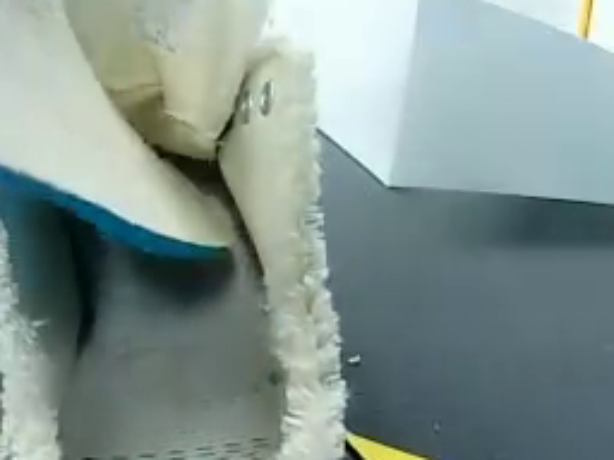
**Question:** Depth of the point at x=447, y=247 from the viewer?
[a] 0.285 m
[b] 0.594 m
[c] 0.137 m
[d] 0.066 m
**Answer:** [a]

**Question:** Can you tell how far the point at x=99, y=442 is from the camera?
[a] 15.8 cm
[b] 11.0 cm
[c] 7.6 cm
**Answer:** [b]

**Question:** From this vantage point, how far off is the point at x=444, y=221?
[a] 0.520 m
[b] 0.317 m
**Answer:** [b]

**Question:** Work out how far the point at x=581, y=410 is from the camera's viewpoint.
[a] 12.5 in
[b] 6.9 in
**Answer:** [b]

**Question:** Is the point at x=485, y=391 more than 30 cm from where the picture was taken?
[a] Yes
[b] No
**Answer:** [b]

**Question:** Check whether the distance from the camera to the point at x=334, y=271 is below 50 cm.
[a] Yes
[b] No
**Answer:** [a]

